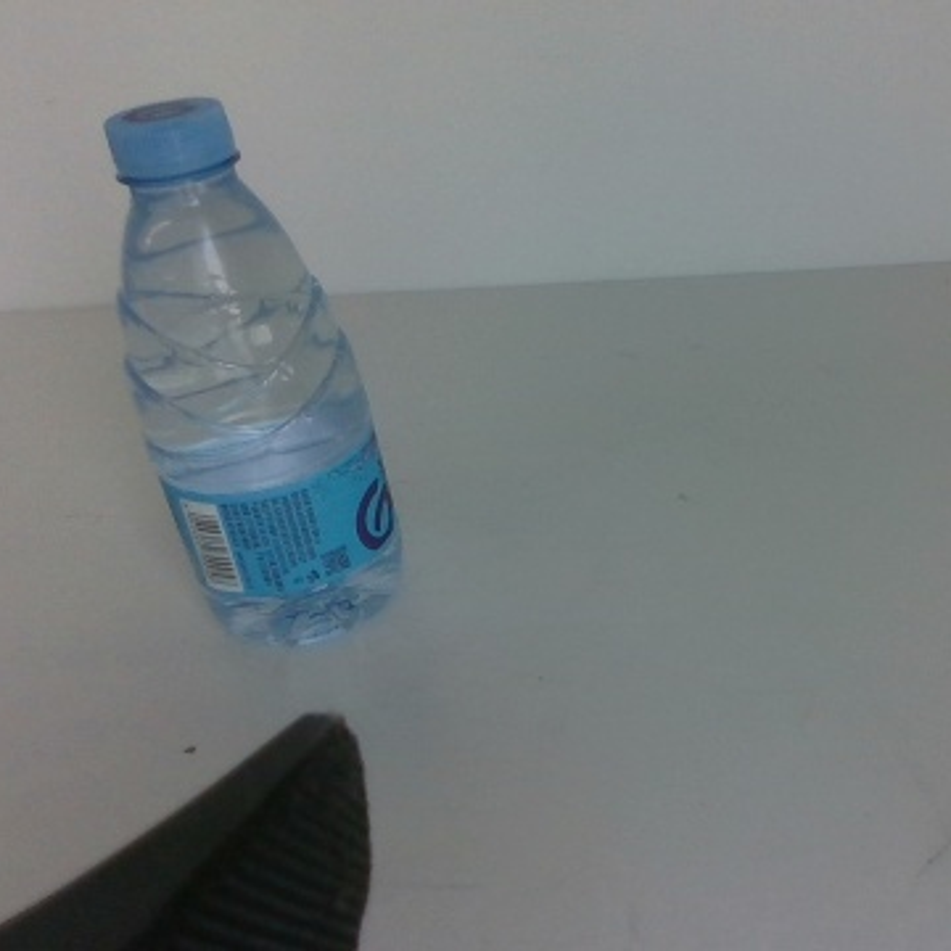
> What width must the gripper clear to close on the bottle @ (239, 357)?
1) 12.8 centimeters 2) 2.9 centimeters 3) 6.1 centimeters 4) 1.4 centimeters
3) 6.1 centimeters
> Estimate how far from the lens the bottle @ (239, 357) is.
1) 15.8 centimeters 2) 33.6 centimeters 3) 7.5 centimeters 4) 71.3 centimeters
2) 33.6 centimeters
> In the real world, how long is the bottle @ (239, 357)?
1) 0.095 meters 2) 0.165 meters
2) 0.165 meters
